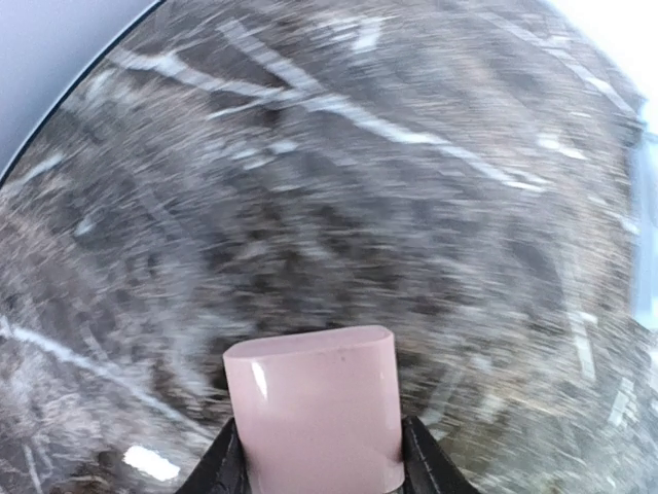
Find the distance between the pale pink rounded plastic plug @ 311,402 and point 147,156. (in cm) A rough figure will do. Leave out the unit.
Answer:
14
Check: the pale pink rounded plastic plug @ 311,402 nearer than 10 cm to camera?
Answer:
Yes
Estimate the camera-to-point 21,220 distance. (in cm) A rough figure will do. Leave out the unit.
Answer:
13
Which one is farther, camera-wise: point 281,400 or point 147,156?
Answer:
point 147,156
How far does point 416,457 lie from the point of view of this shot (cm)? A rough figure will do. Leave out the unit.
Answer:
7
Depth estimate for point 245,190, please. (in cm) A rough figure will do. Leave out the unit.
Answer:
16
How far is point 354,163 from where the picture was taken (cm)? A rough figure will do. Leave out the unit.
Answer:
17
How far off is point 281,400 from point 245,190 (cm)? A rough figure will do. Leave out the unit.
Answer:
11
